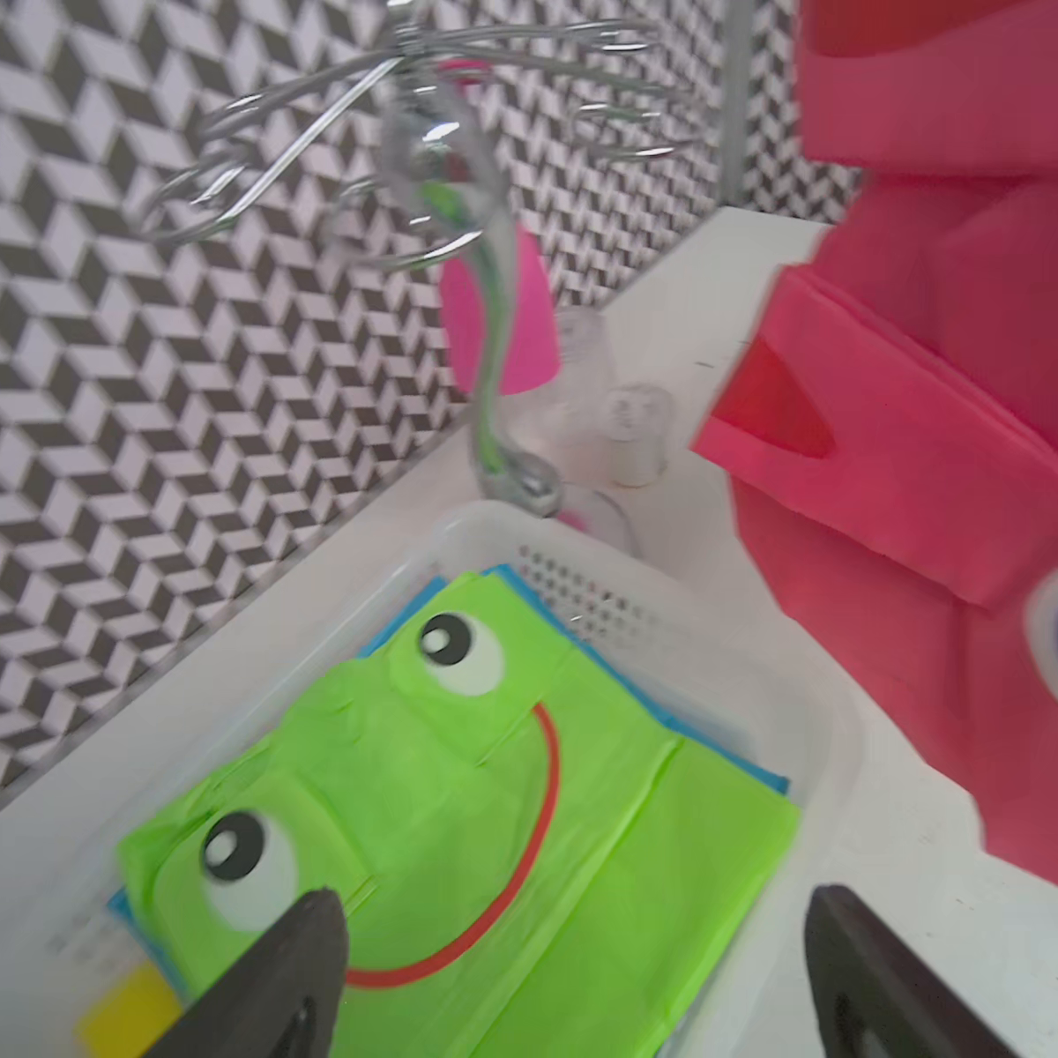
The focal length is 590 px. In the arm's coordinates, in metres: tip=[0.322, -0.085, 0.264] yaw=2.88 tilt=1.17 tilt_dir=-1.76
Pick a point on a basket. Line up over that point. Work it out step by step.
Basket: pixel (583, 596)
Going straight down, the gripper lands at: (607, 998)
Gap right in the image ≈ 0.004 m
Gap up in the image ≈ 0.182 m
Image right, in the arm's axes = (cos(yaw), sin(yaw)) = (cos(2.88), sin(2.88)) = (-0.966, 0.259)
Image up, in the arm's axes = (-sin(yaw), cos(yaw)) = (-0.259, -0.966)
Move = gap right × image right + gap up × image up = 0.004 × (-0.966, 0.259) + 0.182 × (-0.259, -0.966) = (-0.051, -0.175) m
Target = tip + move = (0.322, -0.085) + (-0.051, -0.175) = (0.271, -0.260) m
Length of the move = √((-0.051)² + (-0.175)²) = 0.182 m
Already lined up (within 0.02 m)? 0.182 ≥ 0.02, so no
